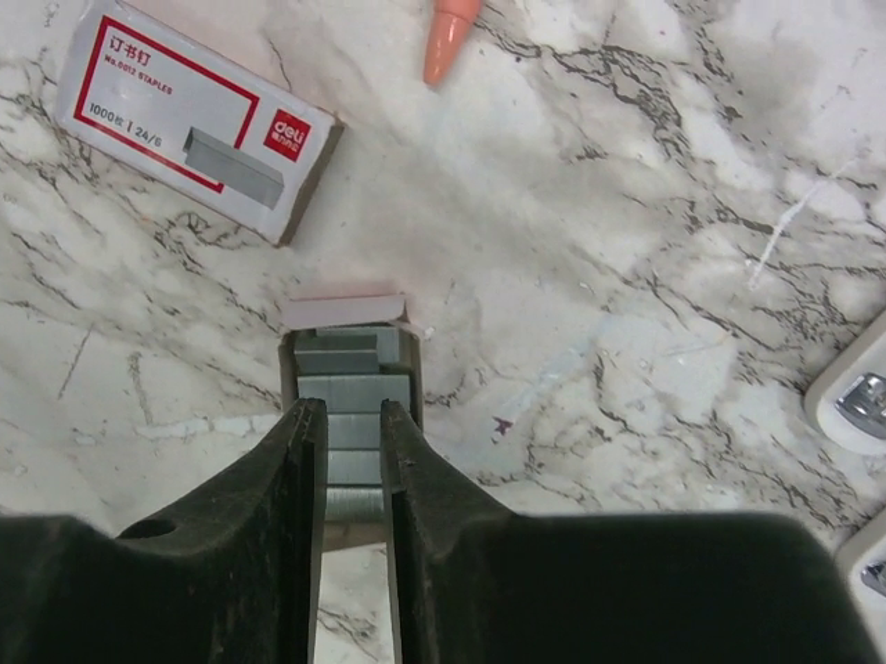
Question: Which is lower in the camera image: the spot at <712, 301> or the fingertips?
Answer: the fingertips

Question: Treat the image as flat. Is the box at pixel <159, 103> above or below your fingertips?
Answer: above

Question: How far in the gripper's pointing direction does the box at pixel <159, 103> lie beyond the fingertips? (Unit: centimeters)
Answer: 6.2 centimeters

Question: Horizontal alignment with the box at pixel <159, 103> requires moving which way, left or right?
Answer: left

